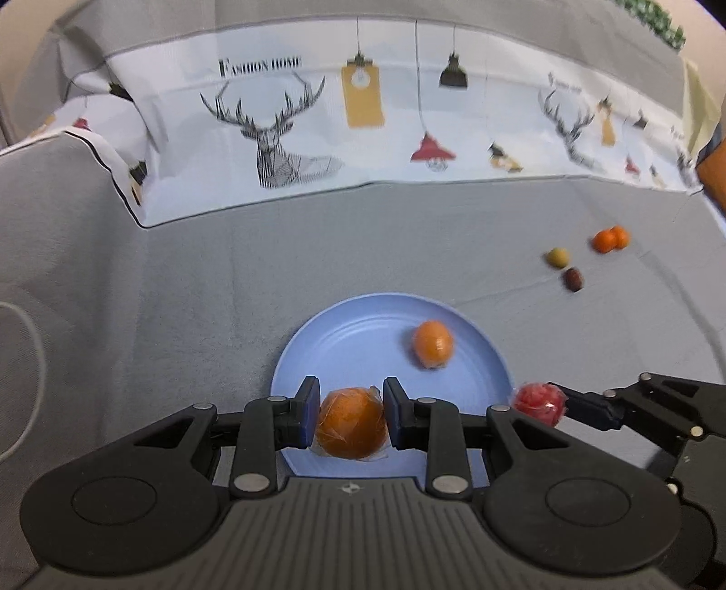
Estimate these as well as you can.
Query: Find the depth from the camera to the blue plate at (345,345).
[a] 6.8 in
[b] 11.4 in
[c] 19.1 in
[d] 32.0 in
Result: b
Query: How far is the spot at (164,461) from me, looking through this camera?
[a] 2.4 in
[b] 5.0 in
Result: a
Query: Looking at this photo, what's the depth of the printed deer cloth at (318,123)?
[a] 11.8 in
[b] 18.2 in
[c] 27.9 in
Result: b
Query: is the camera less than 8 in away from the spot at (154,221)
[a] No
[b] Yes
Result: a
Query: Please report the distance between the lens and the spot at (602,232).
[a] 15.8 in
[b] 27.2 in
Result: a
